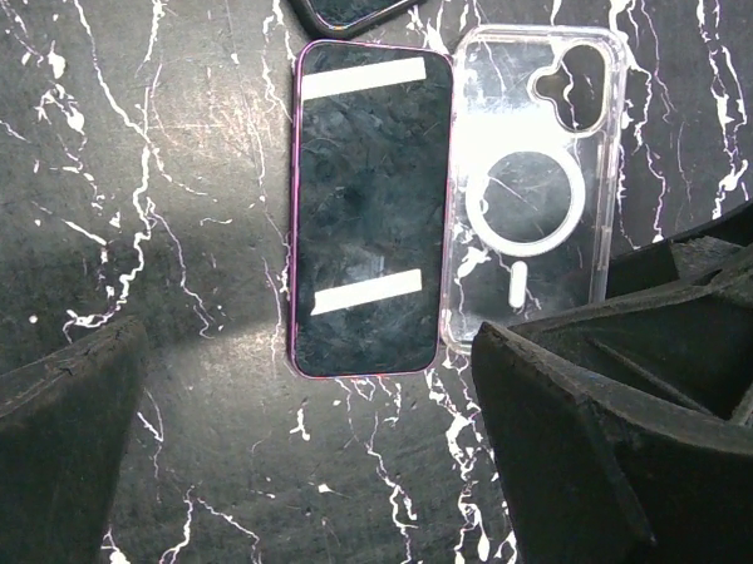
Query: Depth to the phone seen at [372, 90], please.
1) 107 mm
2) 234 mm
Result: 2
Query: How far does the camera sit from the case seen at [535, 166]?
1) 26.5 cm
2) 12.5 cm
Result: 1
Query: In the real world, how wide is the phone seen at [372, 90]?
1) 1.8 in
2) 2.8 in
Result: 2
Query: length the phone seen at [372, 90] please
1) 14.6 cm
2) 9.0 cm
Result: 1
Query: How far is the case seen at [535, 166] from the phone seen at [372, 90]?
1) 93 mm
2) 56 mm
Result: 1
